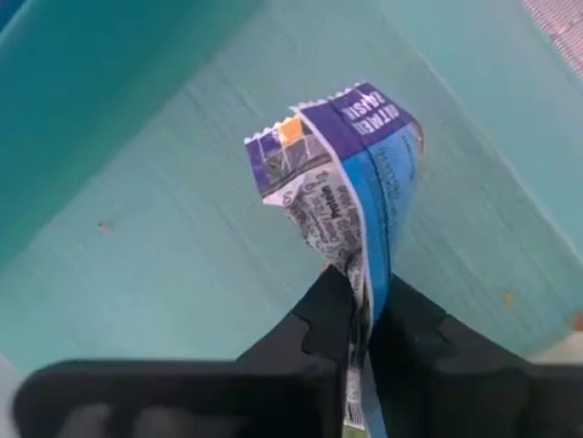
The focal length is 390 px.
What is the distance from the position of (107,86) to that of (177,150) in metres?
0.039

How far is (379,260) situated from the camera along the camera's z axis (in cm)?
8.0

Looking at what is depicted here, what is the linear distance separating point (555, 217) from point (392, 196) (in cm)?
8.1

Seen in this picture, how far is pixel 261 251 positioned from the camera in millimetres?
165

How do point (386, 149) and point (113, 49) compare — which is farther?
point (113, 49)

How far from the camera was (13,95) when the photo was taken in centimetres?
17.9

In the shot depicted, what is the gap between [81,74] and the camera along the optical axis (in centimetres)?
16.8

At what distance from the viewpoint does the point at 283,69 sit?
14.9cm

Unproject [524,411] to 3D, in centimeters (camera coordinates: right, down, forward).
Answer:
(2.3, 1.9, 3.6)

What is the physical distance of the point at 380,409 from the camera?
89 millimetres

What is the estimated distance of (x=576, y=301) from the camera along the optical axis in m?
0.128

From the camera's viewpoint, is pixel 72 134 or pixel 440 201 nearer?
pixel 440 201

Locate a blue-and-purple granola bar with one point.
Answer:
(339, 170)

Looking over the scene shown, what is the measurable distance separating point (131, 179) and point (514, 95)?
152 mm

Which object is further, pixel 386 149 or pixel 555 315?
pixel 555 315

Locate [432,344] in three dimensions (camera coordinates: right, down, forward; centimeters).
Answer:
(2.3, 2.0, 6.1)

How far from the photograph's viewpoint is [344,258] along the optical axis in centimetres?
8.9

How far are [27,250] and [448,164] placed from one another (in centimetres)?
19.3
